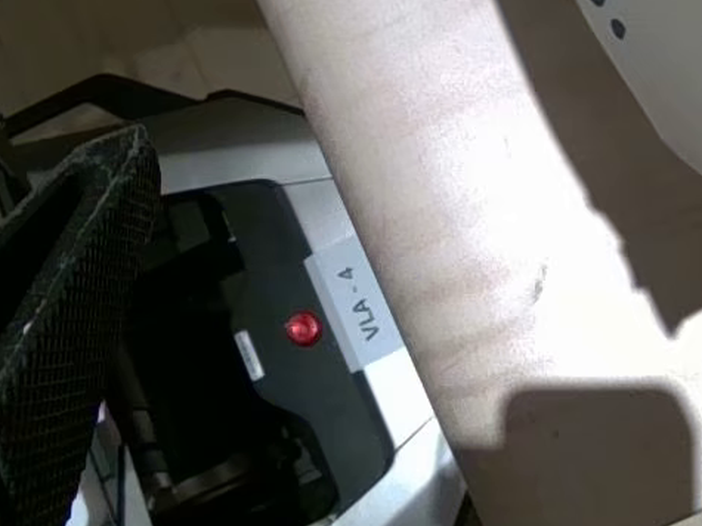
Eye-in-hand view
Query: quick q: the surface at (418, 343) under 4 in from the cam?
Result: No
Query: In terms of distance from the camera, does the surface at (541, 339) exceed the surface at (231, 312)?
Result: No
Query: Depth check: which is nearer the camera, the surface at (256, 328) or the surface at (58, 282)?
Result: The surface at (58, 282)
Query: What's the z-distance of the surface at (271, 154) from the camera?
Result: 32.3 in
Query: depth from camera for the surface at (117, 170)
Result: 4.3 in
Query: Say how far the surface at (256, 328) is from the surface at (117, 170).
Result: 27.9 in
